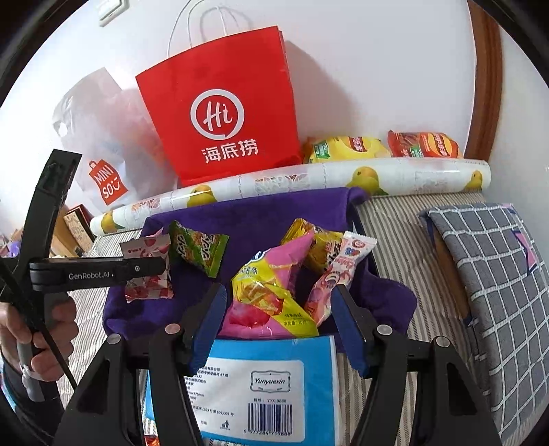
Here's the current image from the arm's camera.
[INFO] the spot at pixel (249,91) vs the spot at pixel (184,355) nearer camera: spot at pixel (184,355)
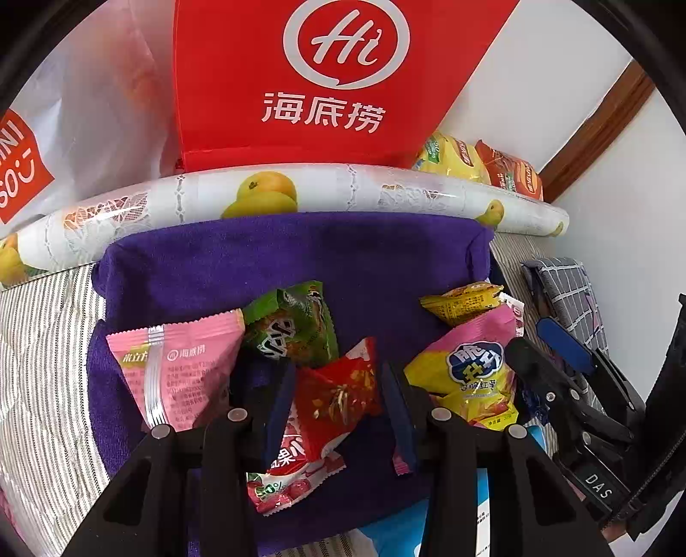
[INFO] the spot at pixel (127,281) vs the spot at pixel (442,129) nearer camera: spot at pixel (127,281)
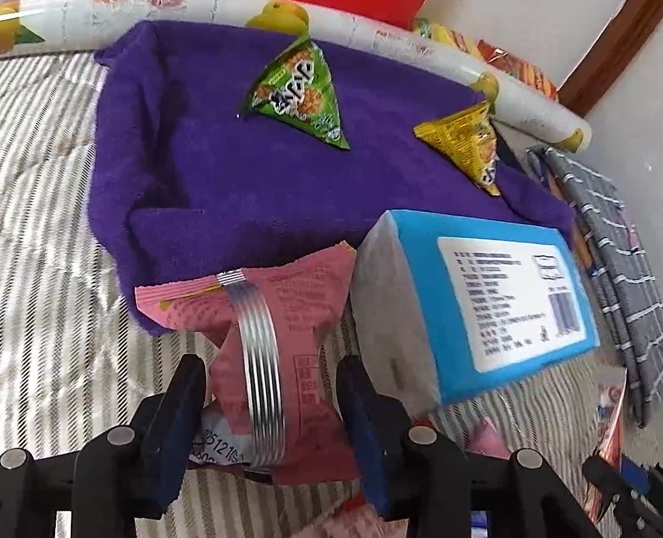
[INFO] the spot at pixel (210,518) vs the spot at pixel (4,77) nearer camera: spot at pixel (210,518)
